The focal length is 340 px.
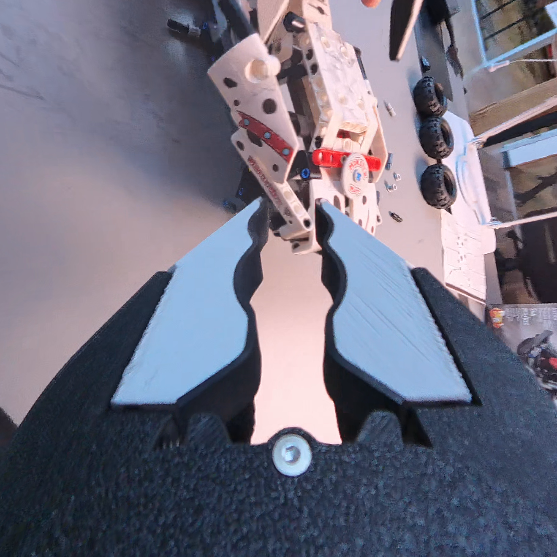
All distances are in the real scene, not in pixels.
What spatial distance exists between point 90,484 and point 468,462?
5.9 cm

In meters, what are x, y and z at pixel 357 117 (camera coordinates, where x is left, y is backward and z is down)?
(-0.042, -0.165, -0.084)

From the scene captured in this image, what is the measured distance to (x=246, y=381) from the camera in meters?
0.076

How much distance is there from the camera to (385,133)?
0.354 metres

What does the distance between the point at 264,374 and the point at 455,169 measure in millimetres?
432

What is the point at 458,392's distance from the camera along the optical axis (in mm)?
66

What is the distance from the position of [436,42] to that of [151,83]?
532mm

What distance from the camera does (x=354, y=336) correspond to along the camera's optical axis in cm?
7.7

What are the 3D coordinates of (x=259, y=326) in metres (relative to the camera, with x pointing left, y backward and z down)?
(0.011, -0.222, 0.029)

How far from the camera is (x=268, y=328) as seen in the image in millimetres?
227

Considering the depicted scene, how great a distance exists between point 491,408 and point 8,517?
0.078m

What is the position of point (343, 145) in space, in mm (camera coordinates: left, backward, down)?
(-34, -166, -69)

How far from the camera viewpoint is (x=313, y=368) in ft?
0.822

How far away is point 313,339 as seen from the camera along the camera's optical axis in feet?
0.831

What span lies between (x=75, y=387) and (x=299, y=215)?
0.358 feet

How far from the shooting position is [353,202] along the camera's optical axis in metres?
0.169

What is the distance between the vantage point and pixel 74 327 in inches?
6.19
